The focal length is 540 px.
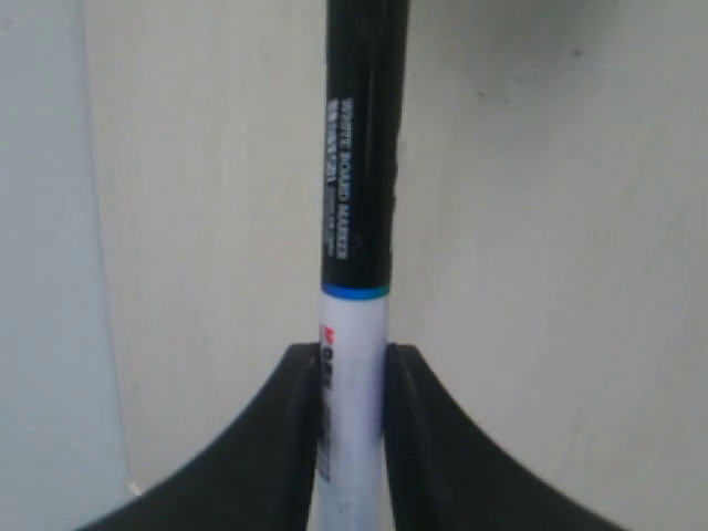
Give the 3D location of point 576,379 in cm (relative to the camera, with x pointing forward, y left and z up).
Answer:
(15.9, -6.5, -4.0)

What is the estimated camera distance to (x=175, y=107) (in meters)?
0.239

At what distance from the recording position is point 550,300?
0.155 m

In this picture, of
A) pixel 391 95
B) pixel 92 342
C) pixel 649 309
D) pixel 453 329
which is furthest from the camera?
pixel 92 342

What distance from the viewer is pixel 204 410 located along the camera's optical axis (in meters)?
0.321

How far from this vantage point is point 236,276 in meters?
0.252

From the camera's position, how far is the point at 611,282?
0.143 metres

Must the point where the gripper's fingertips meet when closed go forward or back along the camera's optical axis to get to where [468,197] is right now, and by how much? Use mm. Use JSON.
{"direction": "forward", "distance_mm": 42}

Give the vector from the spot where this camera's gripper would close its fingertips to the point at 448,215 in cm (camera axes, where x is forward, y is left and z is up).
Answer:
(4.8, -2.8, 4.0)

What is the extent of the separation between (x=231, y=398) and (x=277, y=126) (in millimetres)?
162

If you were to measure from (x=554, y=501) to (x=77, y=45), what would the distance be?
28.6 cm

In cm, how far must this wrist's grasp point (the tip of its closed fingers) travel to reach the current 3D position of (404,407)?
3.1

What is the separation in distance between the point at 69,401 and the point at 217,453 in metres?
0.340

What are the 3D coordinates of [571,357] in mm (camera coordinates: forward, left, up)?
(157, -63, -34)

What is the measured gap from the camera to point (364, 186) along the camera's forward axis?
95 mm

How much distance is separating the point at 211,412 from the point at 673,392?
245 millimetres

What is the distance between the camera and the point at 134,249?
1.004 feet

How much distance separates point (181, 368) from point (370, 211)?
25.9 cm

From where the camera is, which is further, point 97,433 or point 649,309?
point 97,433

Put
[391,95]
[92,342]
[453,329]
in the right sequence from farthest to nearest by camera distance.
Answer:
1. [92,342]
2. [453,329]
3. [391,95]

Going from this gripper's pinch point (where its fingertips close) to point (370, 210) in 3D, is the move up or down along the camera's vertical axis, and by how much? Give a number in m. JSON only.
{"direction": "up", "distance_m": 0.037}

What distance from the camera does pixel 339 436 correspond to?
0.109m

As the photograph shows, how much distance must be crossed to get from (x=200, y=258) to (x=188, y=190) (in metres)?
0.034

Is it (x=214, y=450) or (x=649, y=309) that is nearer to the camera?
(x=214, y=450)

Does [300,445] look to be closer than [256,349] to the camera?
Yes

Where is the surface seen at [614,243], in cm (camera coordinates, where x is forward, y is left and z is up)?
(13.9, -6.7, -0.1)

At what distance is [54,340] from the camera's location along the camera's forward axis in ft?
1.085
